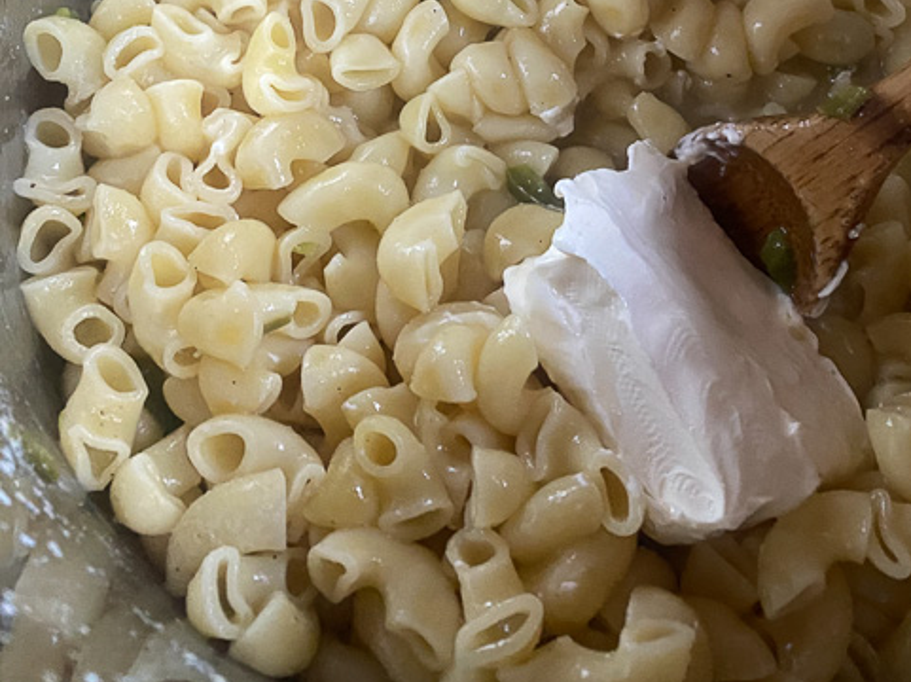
[request] Please compute the straight-line distance between the cream cheese chunk at [682, 355] and the spot at pixel [813, 446]. Reply in plain English.
[reply] 3.2 cm or so.
[request] Please compute the straight-line distance between the spot at pixel [582, 351] and the spot at pixel [74, 434]. Reply in plain English.
[reply] 10.3 cm or so.
[request] the depth at the cream cheese chunk at [682, 355]? Reply in plain English.
[reply] Close to 37.1 cm.
[request] Quick one: depth of the spot at pixel [74, 434]? Reply in plain English.
[reply] 37.4 cm.
[request] what is distance of the spot at pixel [35, 487] to the camera
Reply in plain English.
[reply] Around 36.6 cm.
